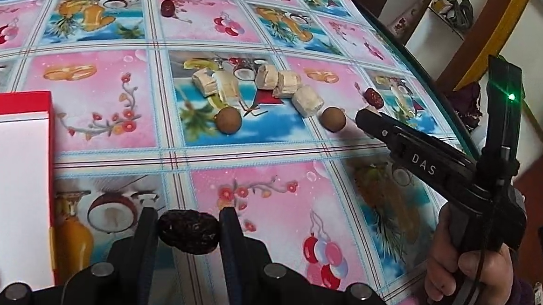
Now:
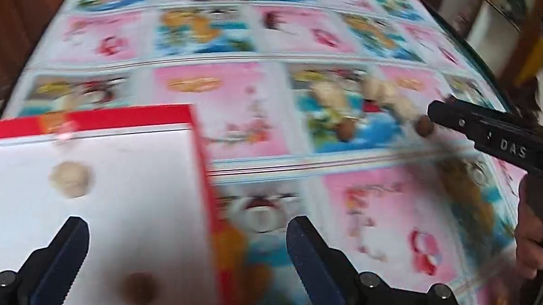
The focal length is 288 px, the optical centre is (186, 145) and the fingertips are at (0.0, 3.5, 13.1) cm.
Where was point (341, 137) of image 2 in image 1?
[221, 128]
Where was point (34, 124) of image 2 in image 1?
out of view
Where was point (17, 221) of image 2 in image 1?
out of view
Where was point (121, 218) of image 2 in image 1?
out of view
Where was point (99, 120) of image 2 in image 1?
out of view
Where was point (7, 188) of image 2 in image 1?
out of view
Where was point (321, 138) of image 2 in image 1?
[196, 130]
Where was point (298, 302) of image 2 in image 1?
out of view
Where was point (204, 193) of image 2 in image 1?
[49, 186]
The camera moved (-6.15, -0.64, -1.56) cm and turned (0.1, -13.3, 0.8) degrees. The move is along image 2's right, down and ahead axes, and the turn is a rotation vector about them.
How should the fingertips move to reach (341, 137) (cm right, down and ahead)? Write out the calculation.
In image 1: (221, 128)
Lens distortion: too large to triangulate
Estimated depth ≈ 24.0 cm
Right of the camera ≈ 14.4 cm
Down from the camera ≈ -0.7 cm
Offset = (right, down, depth) − fingertips = (14.4, -0.7, 24.0) − (0.0, 3.5, 13.1) = (14.4, -4.2, 10.9) cm
Would closing now pinch that exact spot? no
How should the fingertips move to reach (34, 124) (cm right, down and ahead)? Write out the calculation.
In image 1: out of view, so can't triangulate
Estimated depth ≈ 23.0 cm
Right of the camera ≈ -13.5 cm
Down from the camera ≈ -1.9 cm
Offset = (right, down, depth) − fingertips = (-13.5, -1.9, 23.0) − (0.0, 3.5, 13.1) = (-13.5, -5.4, 9.9) cm
Would closing now pinch that exact spot? no
